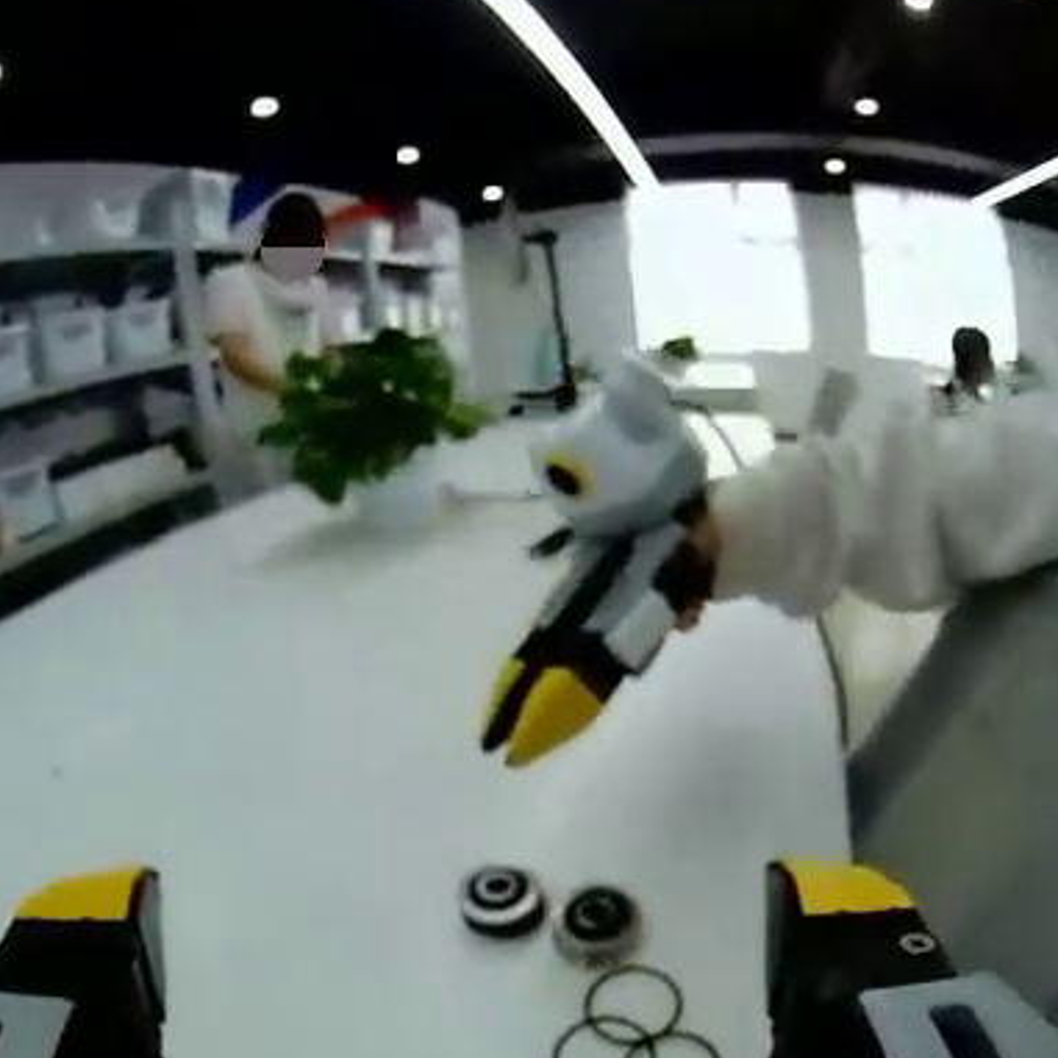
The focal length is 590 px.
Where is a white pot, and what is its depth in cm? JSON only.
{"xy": [401, 501], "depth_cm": 89.8}
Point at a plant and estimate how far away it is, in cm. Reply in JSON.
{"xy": [365, 404], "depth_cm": 80.4}
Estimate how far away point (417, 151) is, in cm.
350.8
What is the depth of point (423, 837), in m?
0.335
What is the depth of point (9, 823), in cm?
35.5
